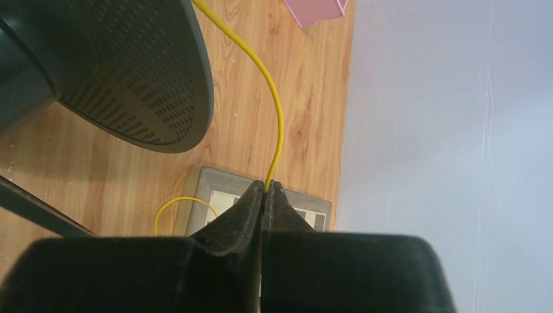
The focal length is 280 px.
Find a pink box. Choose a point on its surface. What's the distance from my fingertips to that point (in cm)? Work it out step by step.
Where the fingertips would meet: at (262, 188), depth ~ 14.9 cm
Pink box: at (312, 15), depth ~ 41.6 cm
Forward = object depth - fingertip depth = 41.6 - 14.9 = 26.7 cm
Right of the fingertips ~ 6.3 cm
Down from the fingertips ~ -22.5 cm
Distance = sqrt(forward**2 + right**2 + down**2) = sqrt(26.7**2 + 6.3**2 + (-22.5)**2) = 35.5 cm
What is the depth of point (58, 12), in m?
0.102
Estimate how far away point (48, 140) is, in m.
0.207
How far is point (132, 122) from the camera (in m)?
0.158
